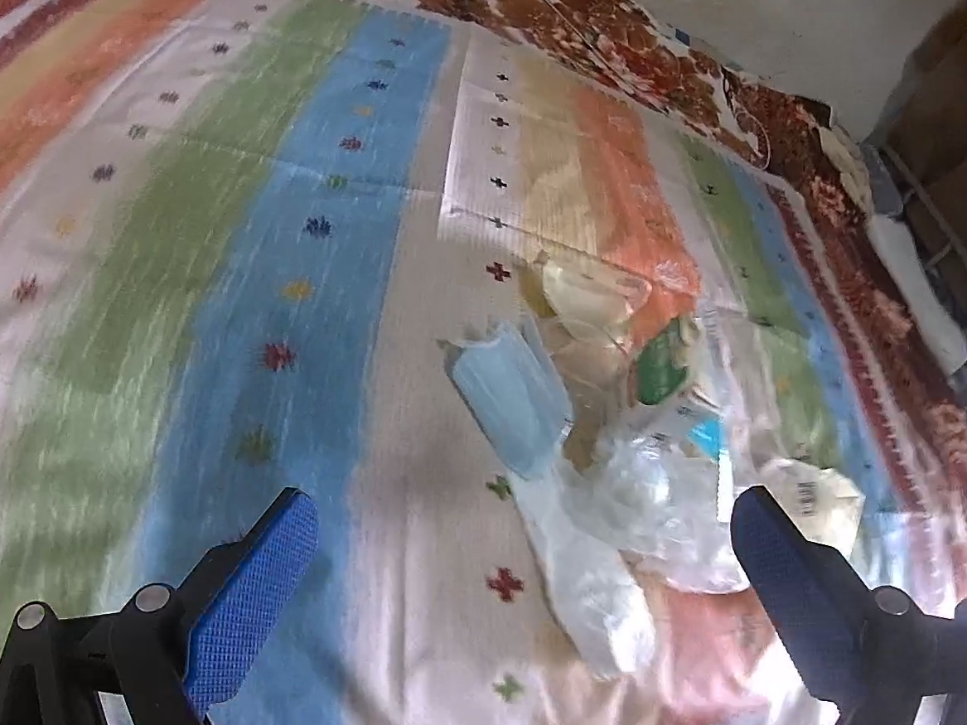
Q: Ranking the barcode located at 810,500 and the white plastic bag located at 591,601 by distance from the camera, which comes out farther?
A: the barcode
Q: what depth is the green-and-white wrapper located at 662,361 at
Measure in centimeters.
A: approx. 31.2 cm
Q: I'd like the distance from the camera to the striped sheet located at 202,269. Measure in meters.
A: approx. 0.280 m
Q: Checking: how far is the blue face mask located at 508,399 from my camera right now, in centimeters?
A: approx. 29.0 cm
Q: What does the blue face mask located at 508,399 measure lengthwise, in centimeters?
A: approx. 8.9 cm
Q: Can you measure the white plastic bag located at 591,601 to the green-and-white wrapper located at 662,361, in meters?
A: approx. 0.152 m
